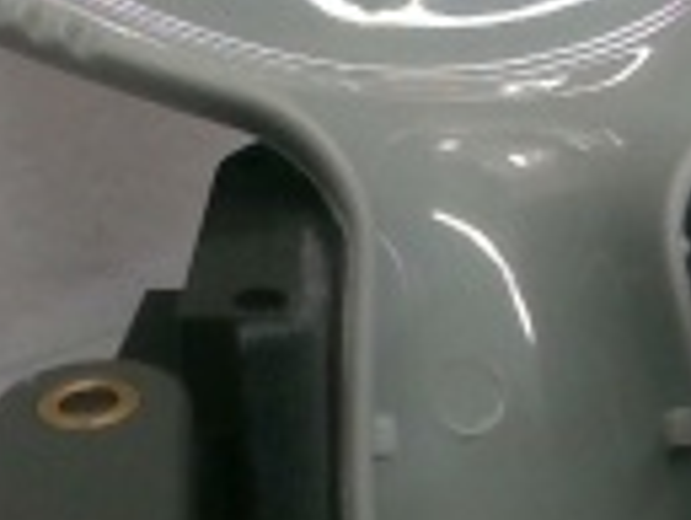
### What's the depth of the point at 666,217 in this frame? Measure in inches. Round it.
Around 4 in.

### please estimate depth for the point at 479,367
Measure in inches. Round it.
Around 4 in.

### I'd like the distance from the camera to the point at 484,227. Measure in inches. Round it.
Around 4 in.

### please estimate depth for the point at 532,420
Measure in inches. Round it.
Around 3 in.

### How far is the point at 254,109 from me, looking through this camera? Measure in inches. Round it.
Around 4 in.

